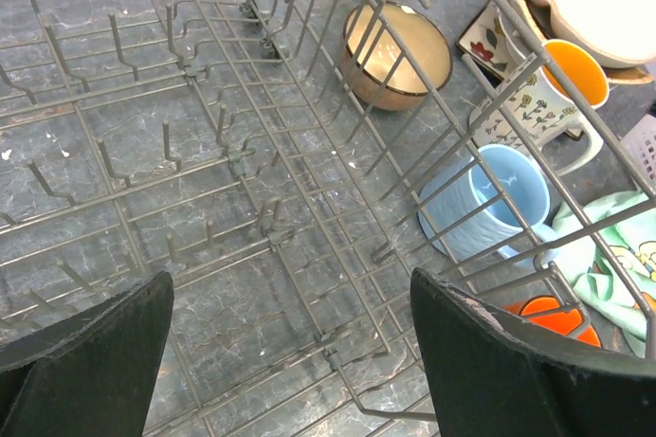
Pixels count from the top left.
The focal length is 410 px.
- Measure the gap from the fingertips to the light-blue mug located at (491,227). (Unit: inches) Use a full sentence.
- From the end effector fingertips to the light-blue mug located at (491,227) it is 11.3 in.
